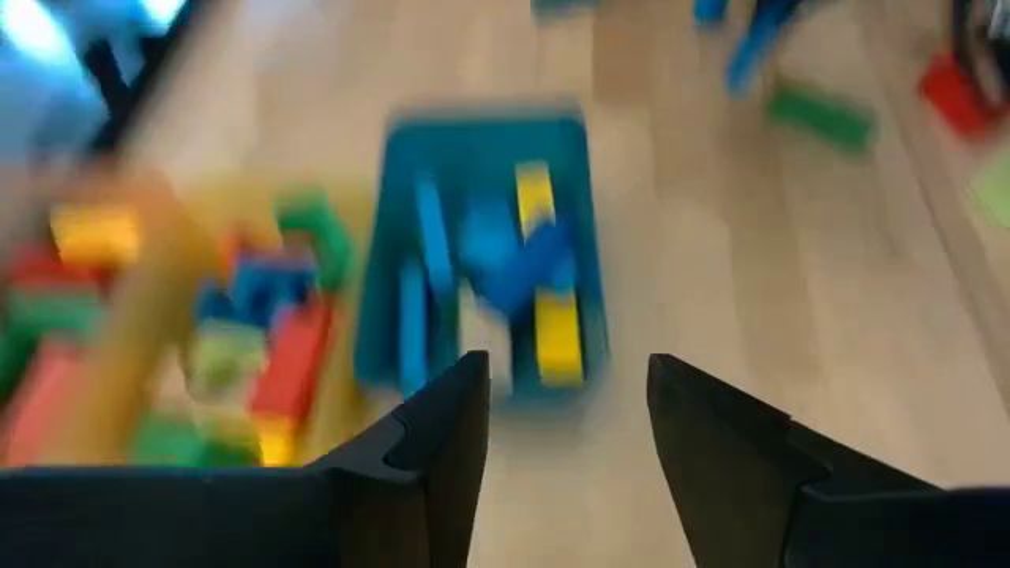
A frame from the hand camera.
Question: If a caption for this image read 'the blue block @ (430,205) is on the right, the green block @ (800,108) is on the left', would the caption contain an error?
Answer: yes

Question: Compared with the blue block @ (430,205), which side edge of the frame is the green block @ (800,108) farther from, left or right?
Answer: left

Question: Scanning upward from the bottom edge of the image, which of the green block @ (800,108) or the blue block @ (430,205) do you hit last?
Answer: the green block

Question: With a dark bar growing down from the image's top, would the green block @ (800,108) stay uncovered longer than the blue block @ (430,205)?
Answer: no

